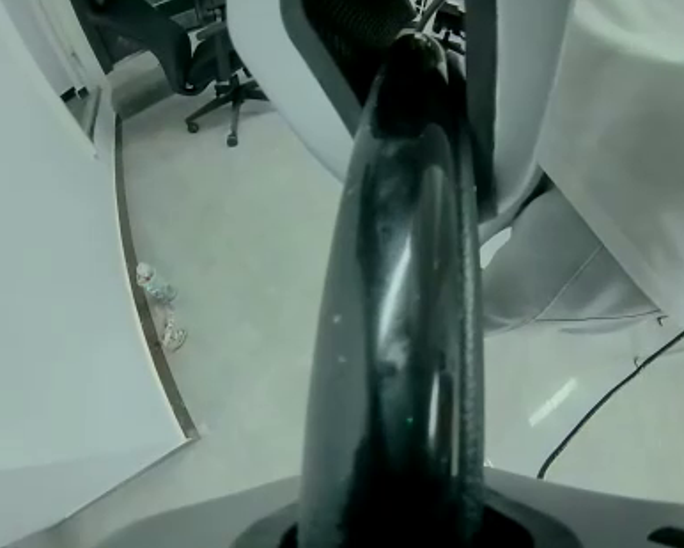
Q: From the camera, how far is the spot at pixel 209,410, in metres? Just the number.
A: 0.903
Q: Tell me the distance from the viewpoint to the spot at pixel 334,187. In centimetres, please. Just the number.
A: 136.5
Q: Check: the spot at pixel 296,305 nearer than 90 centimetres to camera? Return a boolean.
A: False
